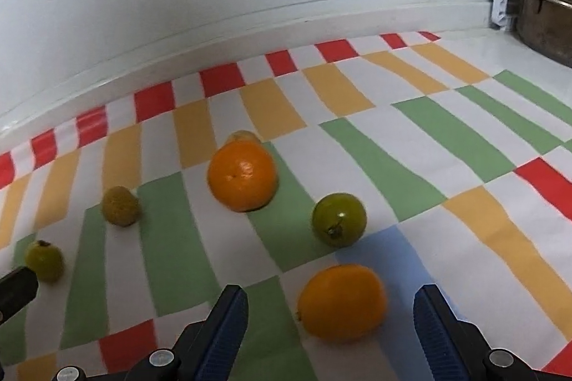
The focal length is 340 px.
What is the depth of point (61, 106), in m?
0.268
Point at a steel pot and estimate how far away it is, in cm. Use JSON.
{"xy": [570, 26], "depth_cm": 33.3}
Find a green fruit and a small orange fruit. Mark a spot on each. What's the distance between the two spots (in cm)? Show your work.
Green fruit: pixel (339, 214), depth ≈ 16.8 cm
Small orange fruit: pixel (243, 179), depth ≈ 18.2 cm
Offset across the image ≈ 5.5 cm
Depth offset = 18.2 − 16.8 = 1.4 cm
Total distance = √(offset across the image² + depth offset²) = √(5.5² + 1.4²) = 5.7 cm
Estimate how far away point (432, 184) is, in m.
0.211
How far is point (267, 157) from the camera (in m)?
0.190
